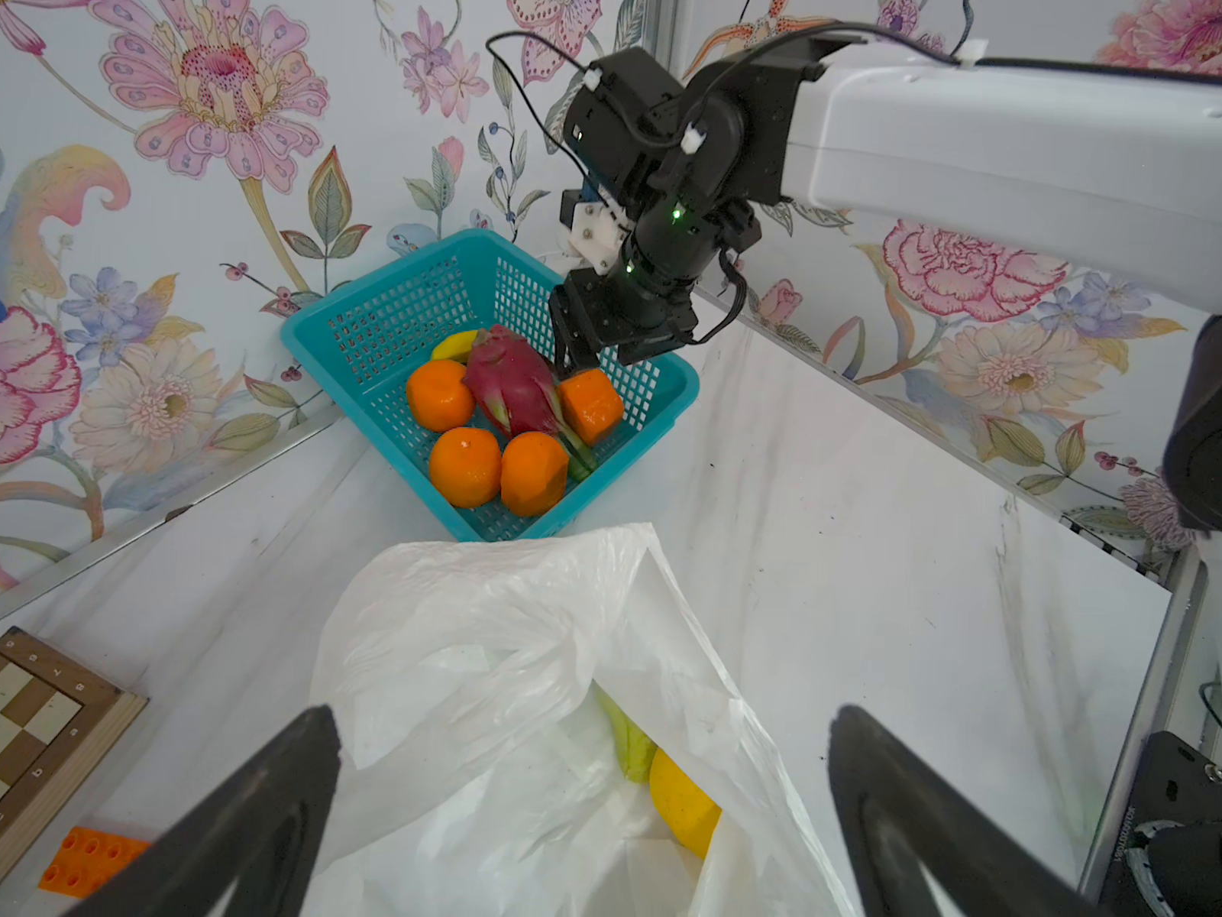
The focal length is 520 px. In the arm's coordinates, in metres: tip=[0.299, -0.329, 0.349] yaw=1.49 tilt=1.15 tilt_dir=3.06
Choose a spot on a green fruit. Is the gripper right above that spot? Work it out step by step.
Green fruit: at (628, 746)
Where the gripper would land: (572, 857)
Error right in the image ≈ 0.039 m
Error up in the image ≈ 0.058 m
Image right, in the arm's axes = (cos(yaw), sin(yaw)) = (cos(1.49), sin(1.49)) = (0.081, 0.997)
Image up, in the arm's axes = (-sin(yaw), cos(yaw)) = (-0.997, 0.081)
Move = error right × image right + error up × image up = 0.039 × (0.081, 0.997) + 0.058 × (-0.997, 0.081) = (-0.055, 0.044) m
Target = tip + move = (0.299, -0.329) + (-0.055, 0.044) = (0.244, -0.285) m
Distance to move = √((-0.055)² + 0.044²) = 0.070 m
Lined up (within 0.02 m)? 0.070 ≥ 0.02, so no
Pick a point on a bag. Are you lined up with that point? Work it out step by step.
Bag: at (492, 813)
Where the gripper would land: (572, 857)
Error right in the image ≈ -0.058 m
Error up in the image ≈ 0.024 m
Image right, in the arm's axes = (cos(yaw), sin(yaw)) = (cos(1.49), sin(1.49)) = (0.081, 0.997)
Image up, in the arm's axes = (-sin(yaw), cos(yaw)) = (-0.997, 0.081)
Move = error right × image right + error up × image up = -0.058 × (0.081, 0.997) + 0.024 × (-0.997, 0.081) = (-0.029, -0.056) m
Target = tip + move = (0.299, -0.329) + (-0.029, -0.056) = (0.270, -0.385) m
Distance to move = √((-0.029)² + (-0.056)²) = 0.063 m
Lined up (within 0.02 m)? 0.063 ≥ 0.02, so no
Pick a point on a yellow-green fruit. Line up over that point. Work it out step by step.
Yellow-green fruit: at (690, 813)
Where the gripper would land: (572, 857)
Error right in the image ≈ 0.073 m
Error up in the image ≈ 0.018 m
Image right, in the arm's axes = (cos(yaw), sin(yaw)) = (cos(1.49), sin(1.49)) = (0.081, 0.997)
Image up, in the arm's axes = (-sin(yaw), cos(yaw)) = (-0.997, 0.081)
Move = error right × image right + error up × image up = 0.073 × (0.081, 0.997) + 0.018 × (-0.997, 0.081) = (-0.012, 0.074) m
Target = tip + move = (0.299, -0.329) + (-0.012, 0.074) = (0.287, -0.255) m
Distance to move = √((-0.012)² + 0.074²) = 0.075 m
Lined up before the move (within 0.02 m)? 0.075 ≥ 0.02, so no
